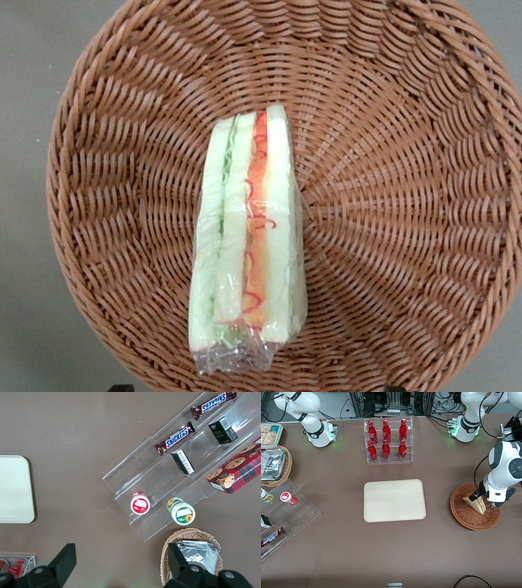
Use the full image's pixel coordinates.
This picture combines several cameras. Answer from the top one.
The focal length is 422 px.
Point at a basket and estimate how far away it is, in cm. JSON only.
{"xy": [398, 153], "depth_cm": 27.2}
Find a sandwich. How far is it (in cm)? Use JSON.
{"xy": [246, 245], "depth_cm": 20.8}
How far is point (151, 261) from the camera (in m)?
0.31
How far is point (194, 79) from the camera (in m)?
0.28
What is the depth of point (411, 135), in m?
0.27
